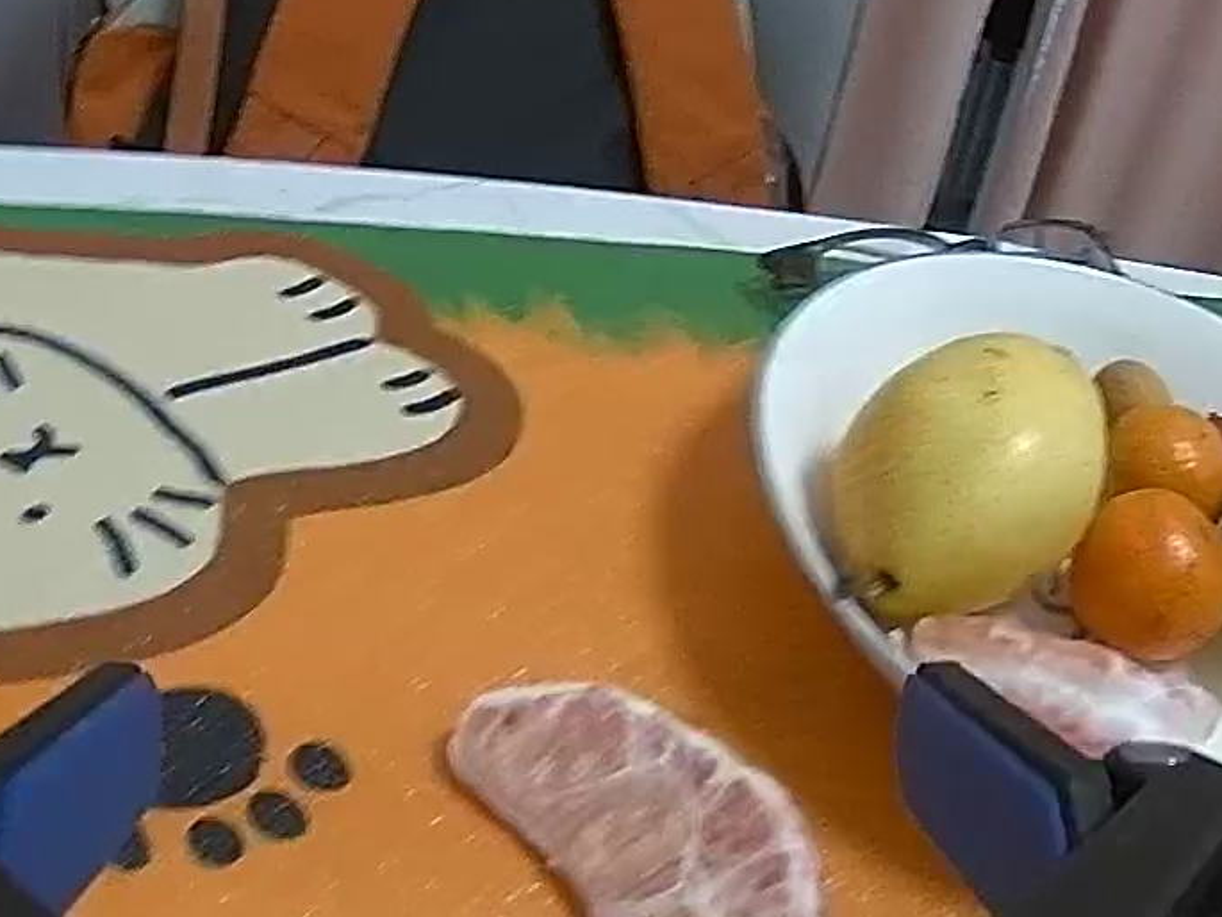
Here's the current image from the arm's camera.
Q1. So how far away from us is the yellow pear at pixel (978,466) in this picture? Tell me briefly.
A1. Around 27.7 centimeters.

